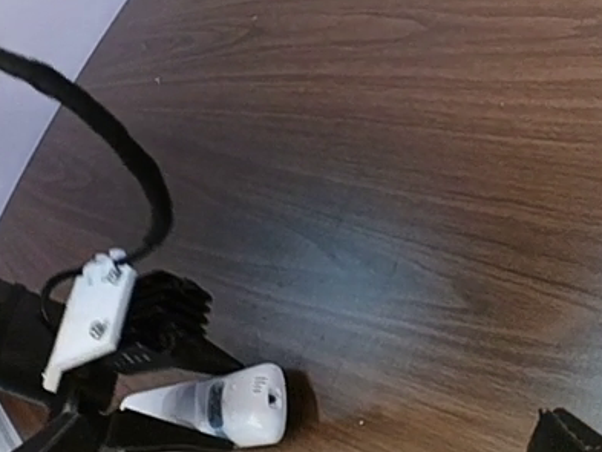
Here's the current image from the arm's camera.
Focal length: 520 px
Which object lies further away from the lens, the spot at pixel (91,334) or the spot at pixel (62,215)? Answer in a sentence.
Of the spot at pixel (91,334) and the spot at pixel (62,215), the more distant from the viewpoint is the spot at pixel (62,215).
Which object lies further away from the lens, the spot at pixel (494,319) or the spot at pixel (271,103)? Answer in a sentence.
Of the spot at pixel (494,319) and the spot at pixel (271,103), the more distant from the viewpoint is the spot at pixel (271,103).
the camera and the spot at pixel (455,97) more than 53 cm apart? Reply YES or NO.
NO.
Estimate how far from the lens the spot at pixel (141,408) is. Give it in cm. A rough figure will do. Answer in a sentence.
The spot at pixel (141,408) has a depth from the camera of 32 cm.
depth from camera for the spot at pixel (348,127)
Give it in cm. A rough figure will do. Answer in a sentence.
Looking through the camera, the spot at pixel (348,127) is about 35 cm away.
